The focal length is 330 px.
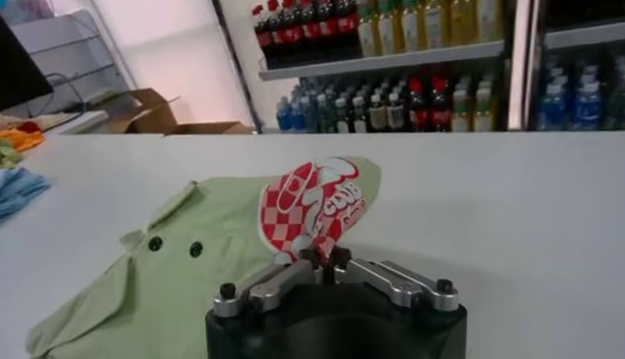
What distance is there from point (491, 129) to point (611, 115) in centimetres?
29.6

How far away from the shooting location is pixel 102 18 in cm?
254.5

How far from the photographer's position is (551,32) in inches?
33.53

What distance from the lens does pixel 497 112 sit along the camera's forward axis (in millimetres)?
1050

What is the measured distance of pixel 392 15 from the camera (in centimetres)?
103.5

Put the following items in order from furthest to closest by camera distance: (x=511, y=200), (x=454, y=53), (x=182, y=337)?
(x=454, y=53), (x=511, y=200), (x=182, y=337)

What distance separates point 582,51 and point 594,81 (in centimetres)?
16.5

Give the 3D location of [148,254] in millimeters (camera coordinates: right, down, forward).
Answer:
(-177, 81, 357)

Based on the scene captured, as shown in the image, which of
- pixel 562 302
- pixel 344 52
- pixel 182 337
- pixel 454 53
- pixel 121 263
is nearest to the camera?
pixel 562 302

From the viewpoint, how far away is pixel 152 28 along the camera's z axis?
7.707ft

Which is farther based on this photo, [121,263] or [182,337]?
[121,263]

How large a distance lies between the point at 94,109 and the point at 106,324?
9.425ft

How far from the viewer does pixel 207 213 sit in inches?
15.17

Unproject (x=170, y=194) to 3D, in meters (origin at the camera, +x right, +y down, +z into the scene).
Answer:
(-0.206, 0.022, 0.481)

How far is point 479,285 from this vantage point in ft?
0.764

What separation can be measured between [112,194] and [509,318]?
555 millimetres

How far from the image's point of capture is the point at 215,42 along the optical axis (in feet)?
7.059

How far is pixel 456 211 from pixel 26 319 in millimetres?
436

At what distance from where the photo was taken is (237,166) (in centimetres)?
49.9

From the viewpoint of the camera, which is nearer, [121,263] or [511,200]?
[511,200]

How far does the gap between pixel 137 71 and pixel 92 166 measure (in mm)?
2395

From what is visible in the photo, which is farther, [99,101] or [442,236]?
[99,101]

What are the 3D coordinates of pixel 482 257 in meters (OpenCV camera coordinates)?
(0.131, 0.060, 0.252)
